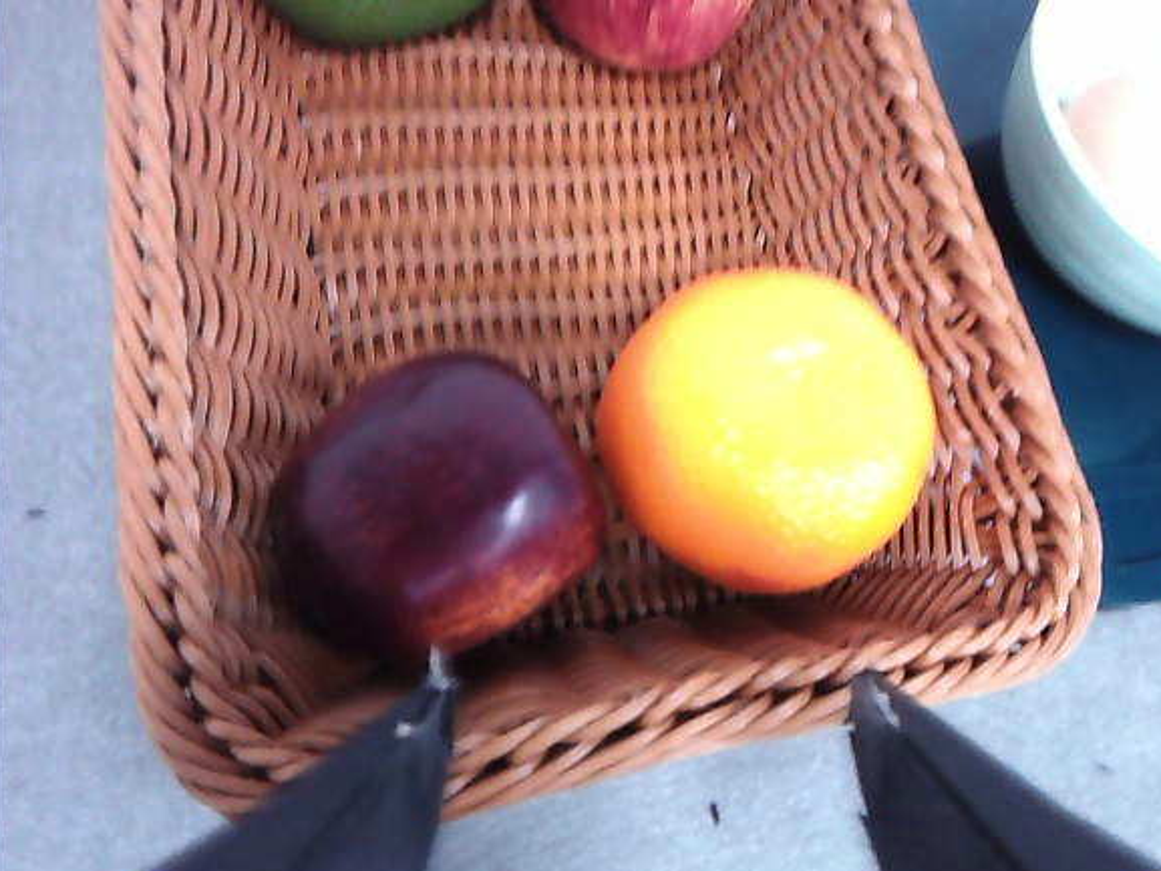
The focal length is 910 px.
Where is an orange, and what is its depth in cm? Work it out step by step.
Location: (767, 413)
Edges: (650, 320), (888, 537)
Size in the image = √((888 - 650)² + (537 - 320)²) = 322 px
True size ≈ 7.2 cm
Distance from the camera = focal length × true size / size in the image = 910 × 7.2 / 322 = 20.3 cm
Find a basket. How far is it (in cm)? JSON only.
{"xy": [335, 216], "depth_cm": 25.0}
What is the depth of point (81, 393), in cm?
23.4
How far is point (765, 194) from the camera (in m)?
0.28
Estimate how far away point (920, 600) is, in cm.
21.2
